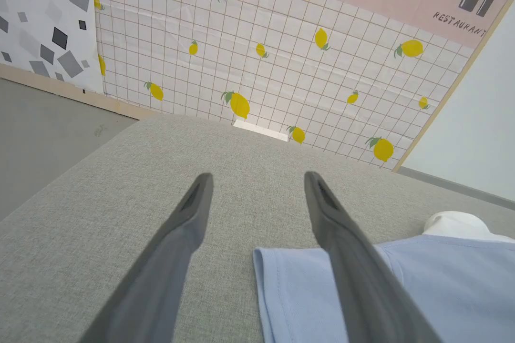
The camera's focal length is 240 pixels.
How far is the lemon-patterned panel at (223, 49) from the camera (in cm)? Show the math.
True span ≈ 116.5 cm
Edges: (96, 17), (439, 104)
Span in pixels = √((439 − 96)² + (104 − 17)²) = 354 px
Depth = focal length × true span ÷ span in pixels = 240 × 116.5 ÷ 354 = 79.0 cm
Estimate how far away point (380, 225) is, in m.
0.277
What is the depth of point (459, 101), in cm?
88.4
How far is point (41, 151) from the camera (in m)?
0.732
